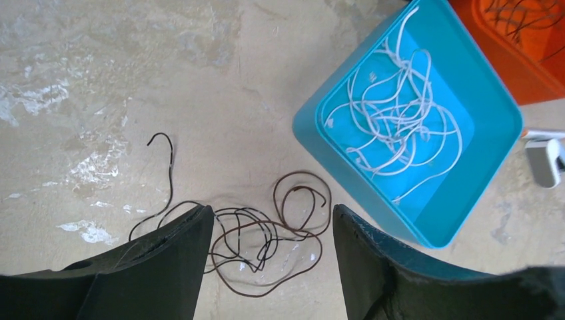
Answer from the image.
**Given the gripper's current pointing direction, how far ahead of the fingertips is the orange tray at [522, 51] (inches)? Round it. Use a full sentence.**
The approach depth from the fingertips to the orange tray at [522, 51] is about 8 in.

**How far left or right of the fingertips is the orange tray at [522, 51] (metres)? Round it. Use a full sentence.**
The TCP must translate sideways to align with the orange tray at [522, 51], by 0.26 m to the right.

